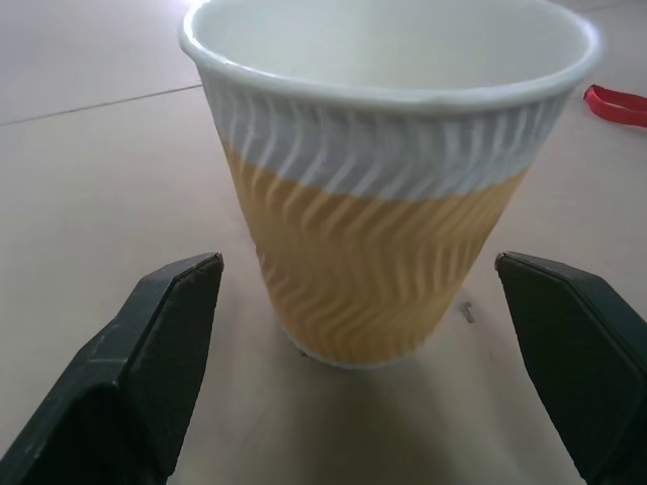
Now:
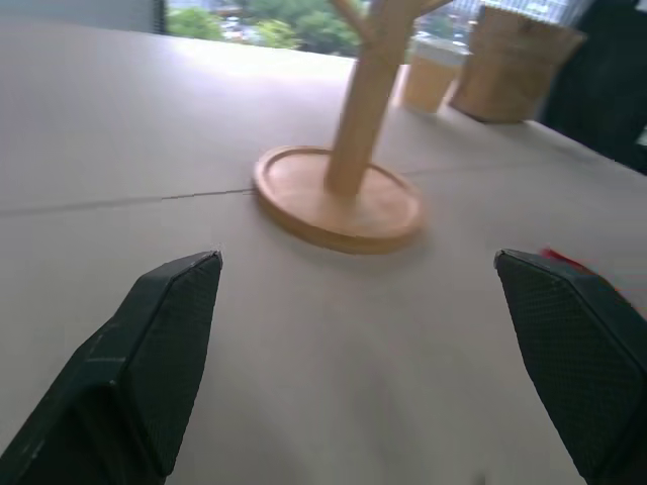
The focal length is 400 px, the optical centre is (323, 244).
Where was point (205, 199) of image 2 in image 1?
[177, 93]
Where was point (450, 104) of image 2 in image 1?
out of view
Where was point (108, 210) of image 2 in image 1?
[77, 113]
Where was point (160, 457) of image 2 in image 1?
on the gripper
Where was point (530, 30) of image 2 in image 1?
out of view
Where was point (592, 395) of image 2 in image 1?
on the gripper
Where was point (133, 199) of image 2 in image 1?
[103, 101]
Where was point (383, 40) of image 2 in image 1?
out of view
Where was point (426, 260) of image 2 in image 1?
hidden
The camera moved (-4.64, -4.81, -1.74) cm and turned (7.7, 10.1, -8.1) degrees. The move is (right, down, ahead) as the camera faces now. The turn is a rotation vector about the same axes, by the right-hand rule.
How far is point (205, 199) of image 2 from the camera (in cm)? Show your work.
Match in image 1: (177, 93)
Lens distortion: small
With the camera's turn undone = (177, 93) rotated by (-7.7, -10.1, 8.1) degrees = (121, 118)
Shift in x = 121 - 205 = -84 px
Pixels from centre = 121 - 323 = -202 px
Depth = (focal length * move right - pixels from centre * move ahead) / shift = (400 * (-4.64) - (-202) * (-1.74)) / (-84) = (-1856 - 351.48) / (-84) = -2207.48 / (-84) = 26.3 cm
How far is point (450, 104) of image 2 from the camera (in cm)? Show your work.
Match in image 1: out of view, so can't triangulate
Depth: about 61.5 cm
